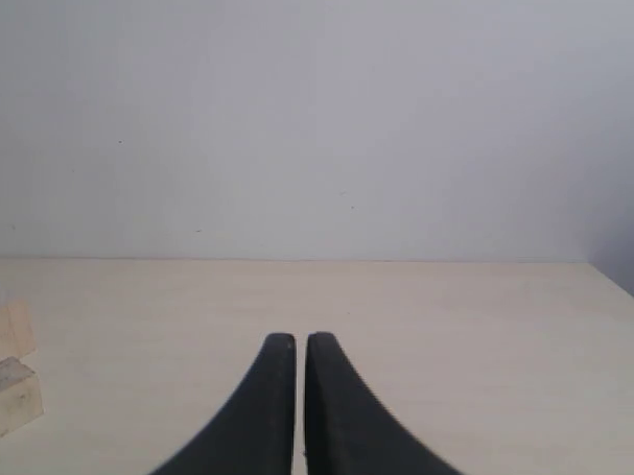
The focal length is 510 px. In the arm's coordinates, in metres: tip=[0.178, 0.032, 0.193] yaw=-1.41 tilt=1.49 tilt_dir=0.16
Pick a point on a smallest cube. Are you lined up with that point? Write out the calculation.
Smallest cube: pixel (6, 398)
Spot straight below the gripper: below the image
Gap right in the image ≈ -0.220 m
Gap up in the image ≈ 0.214 m
Image right, in the arm's axes = (cos(yaw), sin(yaw)) = (cos(-1.41), sin(-1.41)) = (0.160, -0.987)
Image up, in the arm's axes = (-sin(yaw), cos(yaw)) = (0.987, 0.160)
Move = gap right · image right + gap up · image up = -0.220 · (0.160, -0.987) + 0.214 · (0.987, 0.160) = (0.176, 0.251) m
Target = tip + move = (0.178, 0.032) + (0.176, 0.251) = (0.354, 0.283) m
Length of the move = √(0.176² + 0.251²) = 0.307 m
Lined up (within 0.02 m)? 0.307 ≥ 0.02, so no
